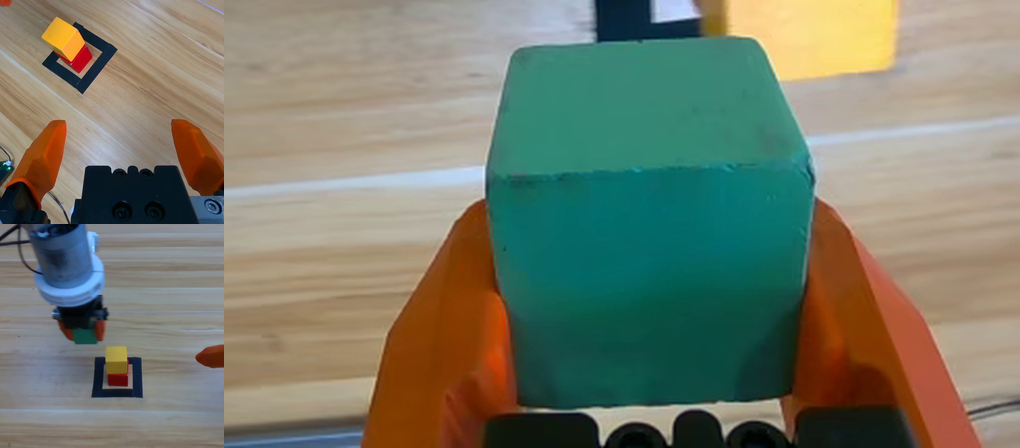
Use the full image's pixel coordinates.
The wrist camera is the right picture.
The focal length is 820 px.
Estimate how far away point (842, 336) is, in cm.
10.4
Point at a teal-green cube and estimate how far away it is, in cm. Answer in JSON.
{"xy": [645, 218], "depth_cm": 10.7}
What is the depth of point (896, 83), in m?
0.286
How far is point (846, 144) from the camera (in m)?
0.296
